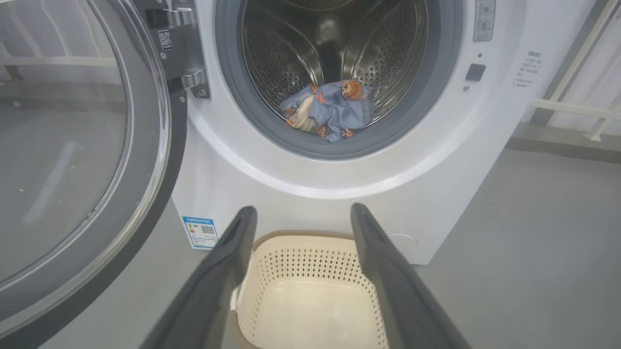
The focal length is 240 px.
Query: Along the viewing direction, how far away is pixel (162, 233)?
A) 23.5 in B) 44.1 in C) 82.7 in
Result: A) 23.5 in
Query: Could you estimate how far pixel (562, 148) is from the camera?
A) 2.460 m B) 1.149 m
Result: B) 1.149 m
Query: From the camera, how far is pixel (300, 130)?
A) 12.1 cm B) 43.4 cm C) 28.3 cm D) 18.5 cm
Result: B) 43.4 cm
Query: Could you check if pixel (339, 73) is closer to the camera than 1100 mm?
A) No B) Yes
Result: B) Yes
